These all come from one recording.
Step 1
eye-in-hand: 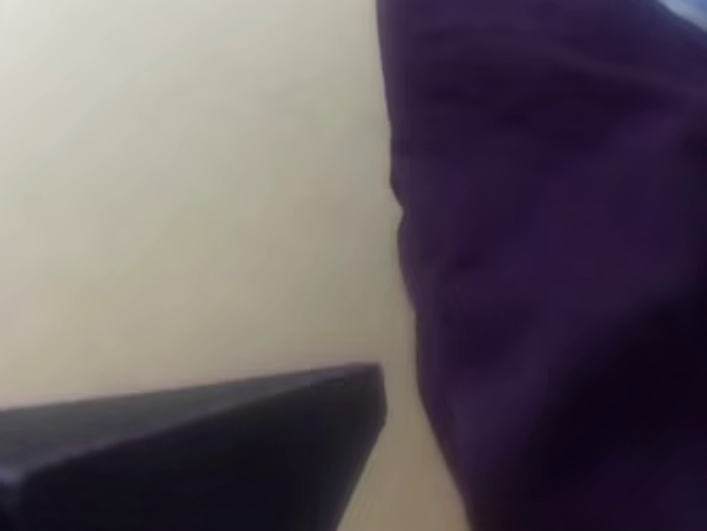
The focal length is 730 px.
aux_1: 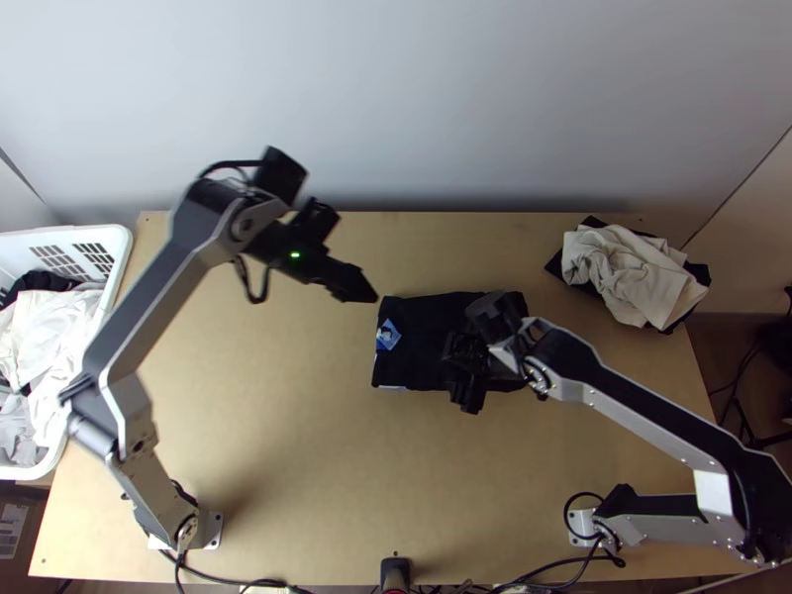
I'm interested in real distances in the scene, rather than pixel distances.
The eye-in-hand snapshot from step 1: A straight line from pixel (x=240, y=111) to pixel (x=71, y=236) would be 7 cm long.
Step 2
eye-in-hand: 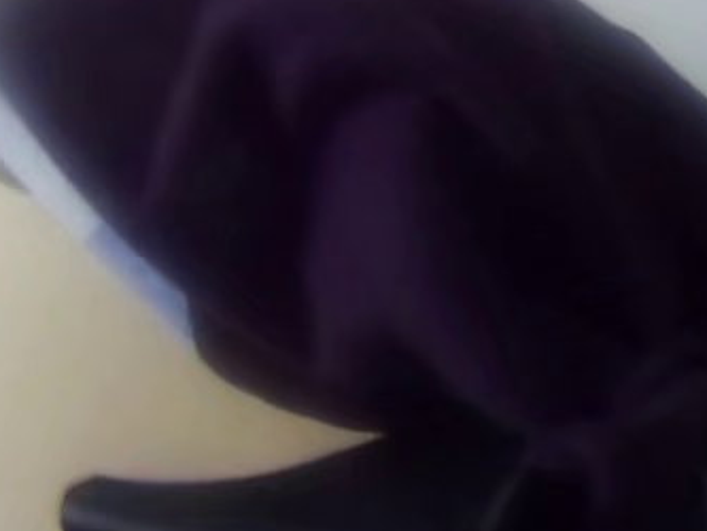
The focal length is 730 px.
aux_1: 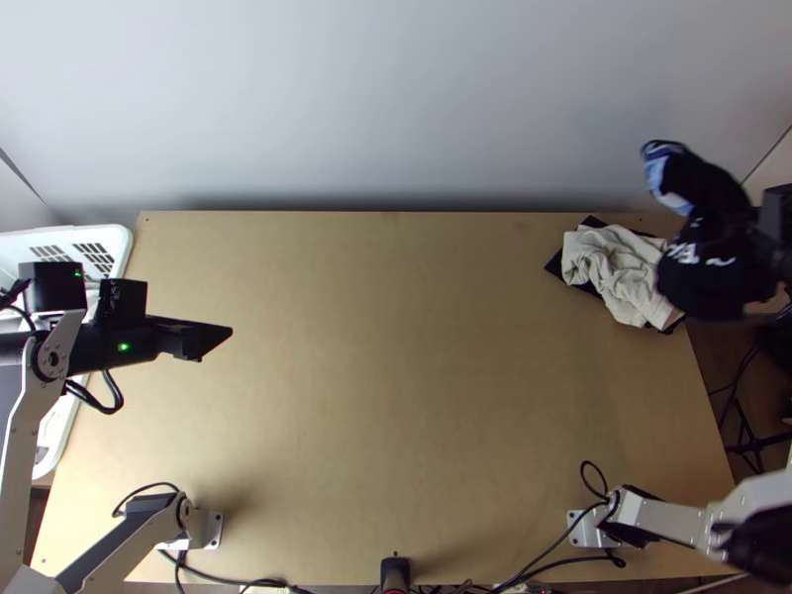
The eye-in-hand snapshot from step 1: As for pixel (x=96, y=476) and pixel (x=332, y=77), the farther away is pixel (x=332, y=77).
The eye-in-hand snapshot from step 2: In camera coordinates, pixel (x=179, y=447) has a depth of 49 cm.
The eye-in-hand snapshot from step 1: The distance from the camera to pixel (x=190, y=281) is 22 cm.
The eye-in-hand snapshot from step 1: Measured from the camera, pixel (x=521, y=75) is 16 cm away.
